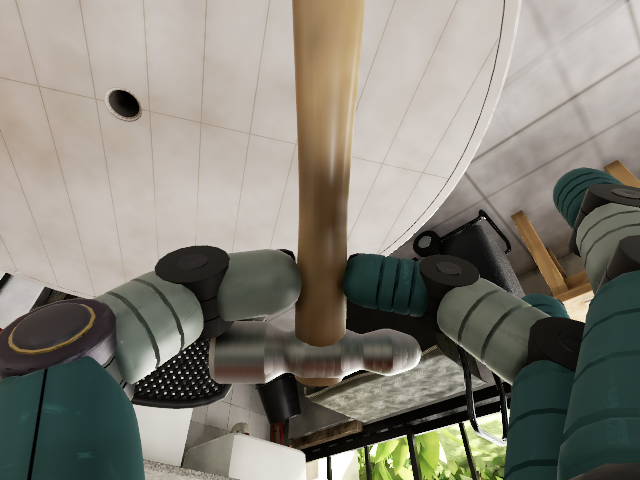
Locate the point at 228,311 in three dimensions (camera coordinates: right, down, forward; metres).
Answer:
(-0.039, 0.031, 0.160)

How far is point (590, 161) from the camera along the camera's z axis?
140.3 centimetres

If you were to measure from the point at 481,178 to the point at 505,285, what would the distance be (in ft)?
1.375

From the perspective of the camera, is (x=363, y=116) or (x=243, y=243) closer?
(x=363, y=116)

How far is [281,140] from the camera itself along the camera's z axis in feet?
1.640

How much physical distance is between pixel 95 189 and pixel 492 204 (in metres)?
1.442

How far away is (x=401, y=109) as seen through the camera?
470mm

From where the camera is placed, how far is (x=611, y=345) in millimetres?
76

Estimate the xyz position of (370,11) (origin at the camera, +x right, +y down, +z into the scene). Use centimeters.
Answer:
(5.3, -23.8, 39.2)

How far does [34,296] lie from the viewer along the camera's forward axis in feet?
4.221

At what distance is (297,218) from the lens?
0.600 meters

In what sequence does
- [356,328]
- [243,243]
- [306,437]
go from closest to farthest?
1. [243,243]
2. [356,328]
3. [306,437]

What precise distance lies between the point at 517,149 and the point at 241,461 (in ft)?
5.604

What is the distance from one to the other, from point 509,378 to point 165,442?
64.98 inches

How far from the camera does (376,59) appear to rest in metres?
0.427

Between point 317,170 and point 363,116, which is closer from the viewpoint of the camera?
point 317,170

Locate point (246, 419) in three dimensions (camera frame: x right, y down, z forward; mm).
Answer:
(-448, 1093, 2289)

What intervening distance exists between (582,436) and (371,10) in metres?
0.427

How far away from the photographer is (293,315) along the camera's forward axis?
212.2cm

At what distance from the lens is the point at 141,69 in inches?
16.97

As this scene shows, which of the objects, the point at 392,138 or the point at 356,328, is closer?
the point at 392,138

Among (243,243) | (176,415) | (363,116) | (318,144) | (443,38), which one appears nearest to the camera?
(318,144)

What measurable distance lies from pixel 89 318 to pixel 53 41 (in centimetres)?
43.0
